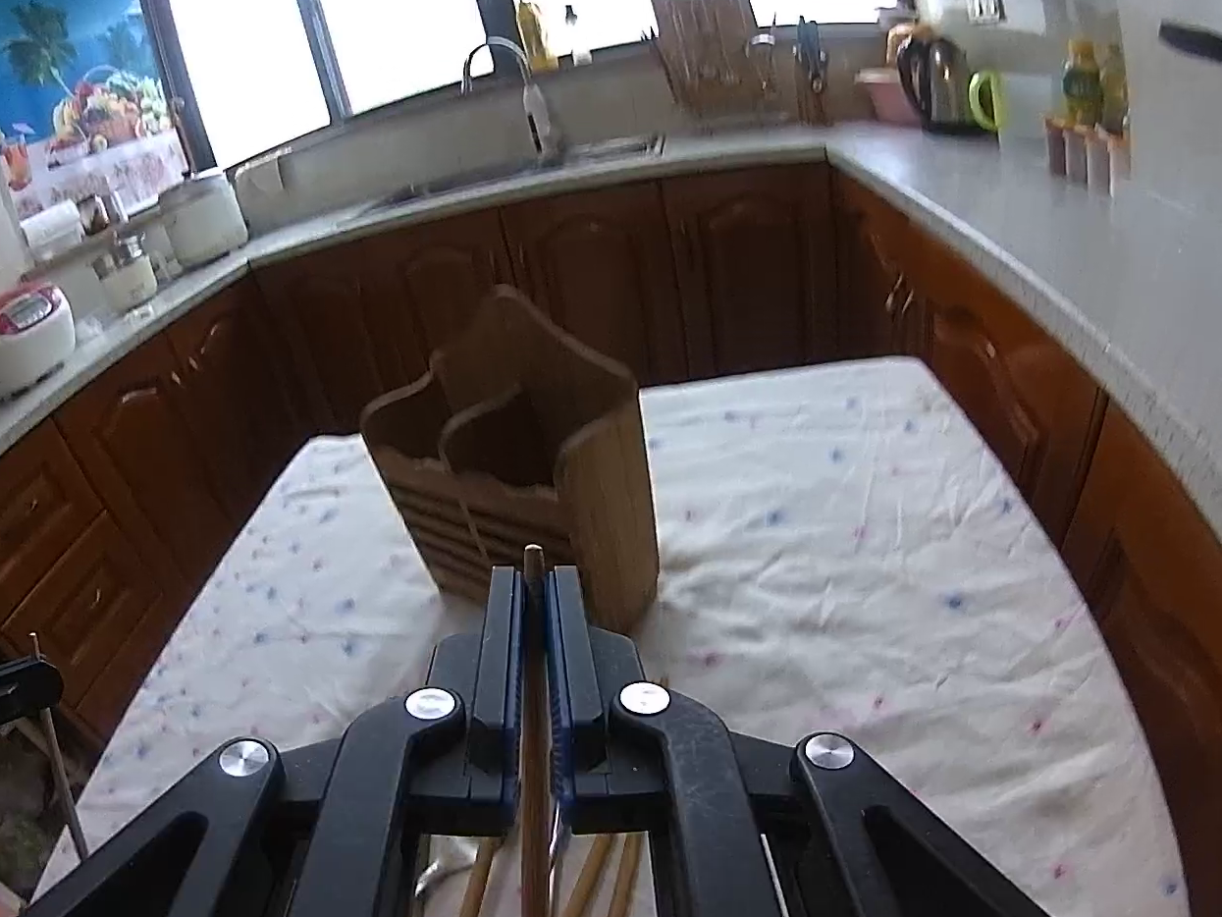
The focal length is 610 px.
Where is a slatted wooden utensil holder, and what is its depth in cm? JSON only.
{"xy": [515, 442], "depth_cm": 32.9}
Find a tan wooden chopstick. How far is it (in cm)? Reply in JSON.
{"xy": [619, 907], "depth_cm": 19.5}
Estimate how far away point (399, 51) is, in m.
1.770
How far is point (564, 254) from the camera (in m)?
1.288
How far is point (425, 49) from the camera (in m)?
1.751
